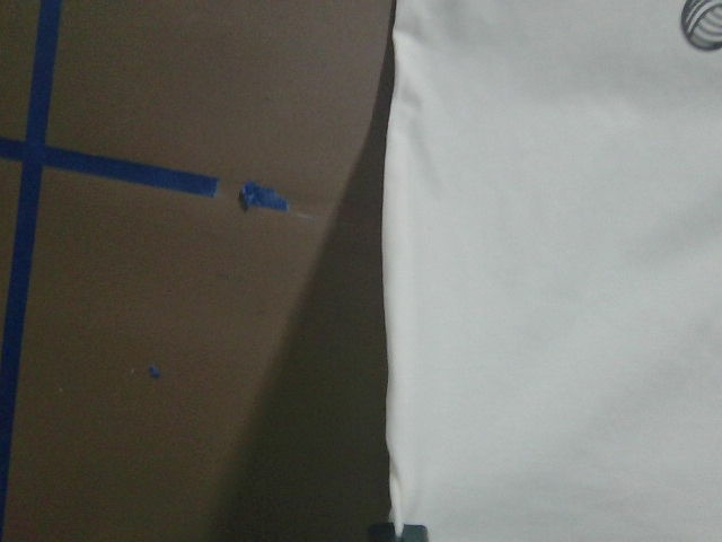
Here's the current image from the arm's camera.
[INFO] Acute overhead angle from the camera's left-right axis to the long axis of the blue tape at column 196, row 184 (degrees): 11 degrees
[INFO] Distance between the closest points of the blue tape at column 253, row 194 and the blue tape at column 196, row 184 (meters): 0.01m
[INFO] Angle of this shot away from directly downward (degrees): 8 degrees
